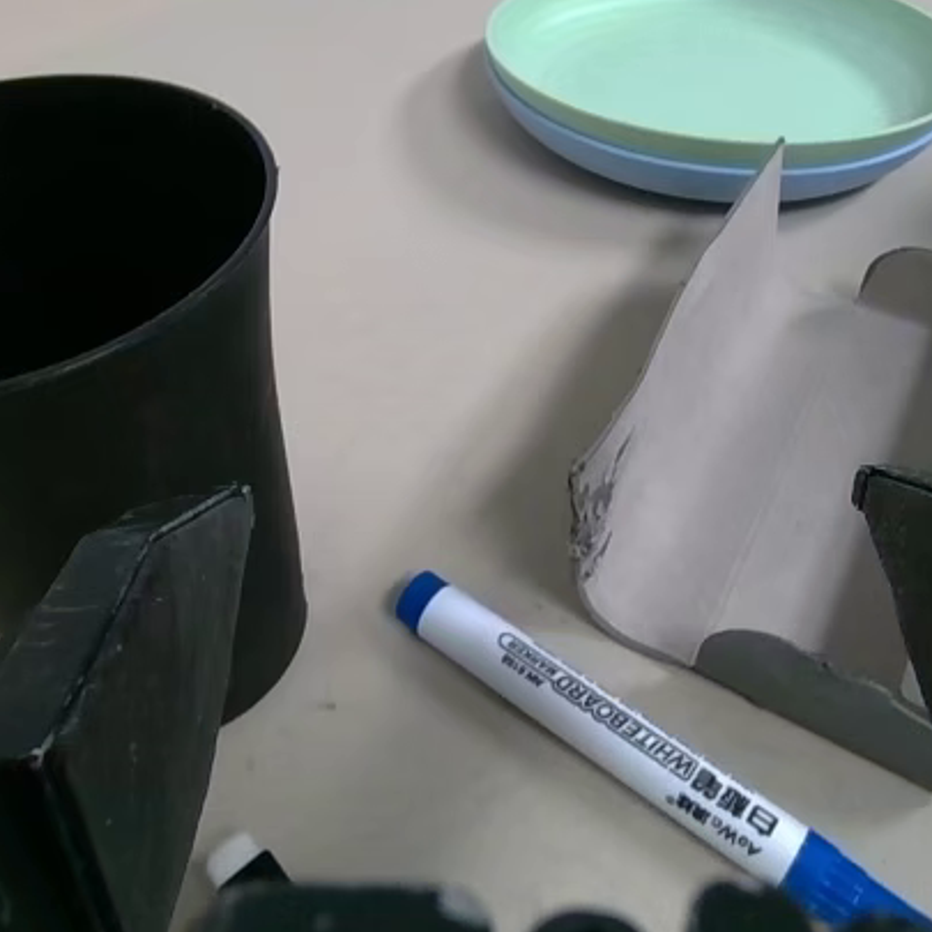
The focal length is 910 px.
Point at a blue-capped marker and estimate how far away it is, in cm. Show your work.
Location: (657, 765)
Edge pixels: (655, 809), (694, 752)
Size in pixels = sqrt((694 - 655)^2 + (809 - 752)^2) = 69 px
Physical size: about 1.4 cm
Depth = focal length * physical size / size in pixels = 910 * 1.4 / 69 = 18.5 cm
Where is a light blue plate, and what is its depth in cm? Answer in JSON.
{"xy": [640, 171], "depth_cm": 32.0}
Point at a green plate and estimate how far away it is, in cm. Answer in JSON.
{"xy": [673, 58], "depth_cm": 40.2}
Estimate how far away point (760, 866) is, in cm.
17.2
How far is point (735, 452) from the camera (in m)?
0.25
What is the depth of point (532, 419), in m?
0.26
